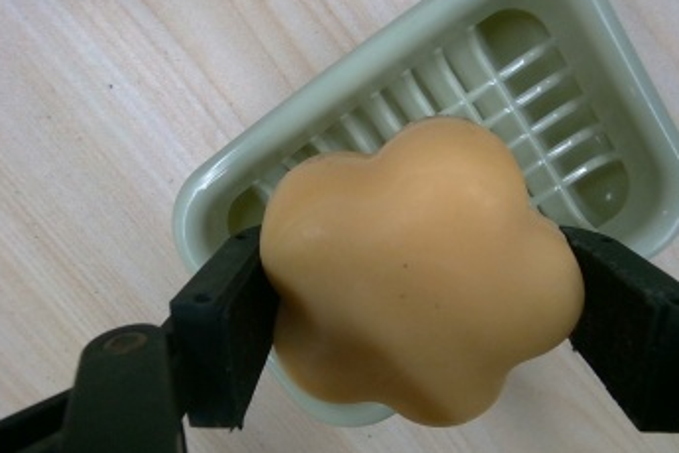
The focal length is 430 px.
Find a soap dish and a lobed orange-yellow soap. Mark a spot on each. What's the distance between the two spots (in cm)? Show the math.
Soap dish: pixel (514, 60), depth: about 11.8 cm
Lobed orange-yellow soap: pixel (422, 268), depth: about 7.2 cm
Gap in the image plane: about 6.1 cm
Depth gap = 11.8 - 7.2 = 4.6 cm
Straight-line distance = sqrt(gap in the image plane^2 + depth gap^2) = sqrt(6.1^2 + 4.6^2) = 7.6 cm
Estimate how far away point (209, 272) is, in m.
0.076
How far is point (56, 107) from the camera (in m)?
0.135
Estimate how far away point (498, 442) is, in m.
0.158
